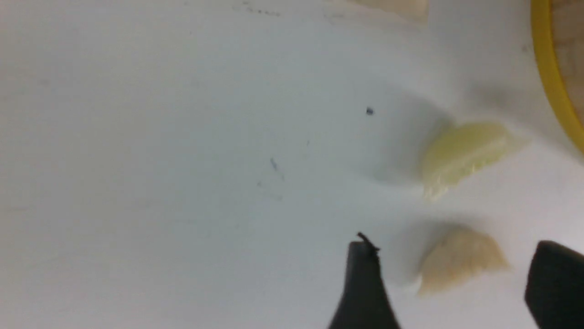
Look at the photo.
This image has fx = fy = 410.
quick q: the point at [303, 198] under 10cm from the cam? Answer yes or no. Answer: No.
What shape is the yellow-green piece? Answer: Like a wedge or crescent
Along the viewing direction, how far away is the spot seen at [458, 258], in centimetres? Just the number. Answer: 24.5
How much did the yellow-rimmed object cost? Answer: Can't tell from the photo
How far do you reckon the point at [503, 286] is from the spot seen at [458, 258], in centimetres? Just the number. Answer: 3.5
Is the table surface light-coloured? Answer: Yes, it is
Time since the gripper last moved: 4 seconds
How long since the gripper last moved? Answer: 4 seconds
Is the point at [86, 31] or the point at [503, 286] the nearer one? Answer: point at [86, 31]
